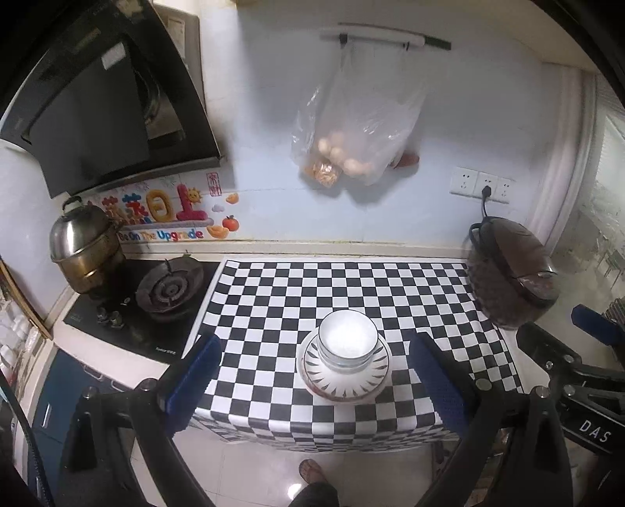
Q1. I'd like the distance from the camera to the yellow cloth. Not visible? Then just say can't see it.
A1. can't see it

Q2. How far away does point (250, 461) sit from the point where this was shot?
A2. Around 80.9 cm.

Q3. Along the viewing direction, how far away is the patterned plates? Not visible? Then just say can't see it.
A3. The depth is 42.4 cm.

